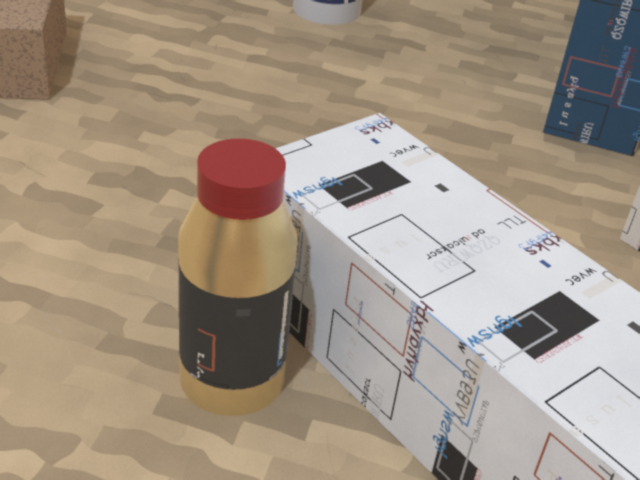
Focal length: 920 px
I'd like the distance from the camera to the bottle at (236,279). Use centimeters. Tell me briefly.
Roughly 31.6 centimeters from the viewpoint.
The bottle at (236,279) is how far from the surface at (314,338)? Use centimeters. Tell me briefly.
7.6 centimeters
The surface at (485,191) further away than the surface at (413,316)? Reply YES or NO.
YES
